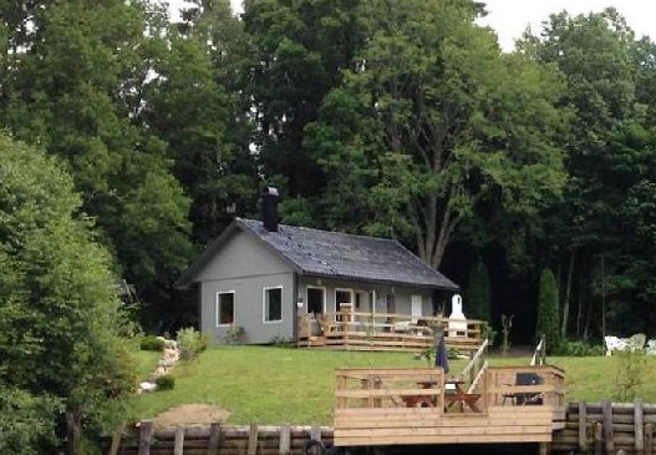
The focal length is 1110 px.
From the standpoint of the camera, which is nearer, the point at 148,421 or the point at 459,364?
the point at 148,421

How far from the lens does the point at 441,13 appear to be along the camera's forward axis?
187 ft

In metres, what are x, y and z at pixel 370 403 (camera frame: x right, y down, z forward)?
(1.03, 4.29, 27.11)

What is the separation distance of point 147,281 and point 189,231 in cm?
369

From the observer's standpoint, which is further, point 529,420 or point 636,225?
point 636,225

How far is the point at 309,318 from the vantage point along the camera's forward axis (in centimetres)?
4524

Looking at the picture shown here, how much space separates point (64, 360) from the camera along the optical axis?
28.6 m

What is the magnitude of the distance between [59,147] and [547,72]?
25365 mm

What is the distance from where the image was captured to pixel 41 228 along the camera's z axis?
3064 cm

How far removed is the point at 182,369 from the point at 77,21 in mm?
20205

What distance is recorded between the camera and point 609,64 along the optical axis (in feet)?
203

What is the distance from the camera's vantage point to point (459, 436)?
25944mm

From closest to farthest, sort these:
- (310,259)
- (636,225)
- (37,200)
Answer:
(37,200) < (310,259) < (636,225)

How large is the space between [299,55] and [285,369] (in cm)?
2742

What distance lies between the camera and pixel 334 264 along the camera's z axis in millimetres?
48174

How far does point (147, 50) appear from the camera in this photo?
56.7 meters

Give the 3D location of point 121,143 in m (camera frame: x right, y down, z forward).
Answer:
(-9.09, -3.63, 52.49)

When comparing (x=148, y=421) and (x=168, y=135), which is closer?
(x=148, y=421)

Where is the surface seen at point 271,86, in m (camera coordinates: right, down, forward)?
(-2.92, -7.65, 63.30)

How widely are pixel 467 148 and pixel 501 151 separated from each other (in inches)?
72.4

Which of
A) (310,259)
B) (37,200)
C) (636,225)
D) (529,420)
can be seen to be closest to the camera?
(529,420)

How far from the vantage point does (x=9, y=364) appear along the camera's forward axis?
27.9 m

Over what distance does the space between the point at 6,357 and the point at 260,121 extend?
1503 inches
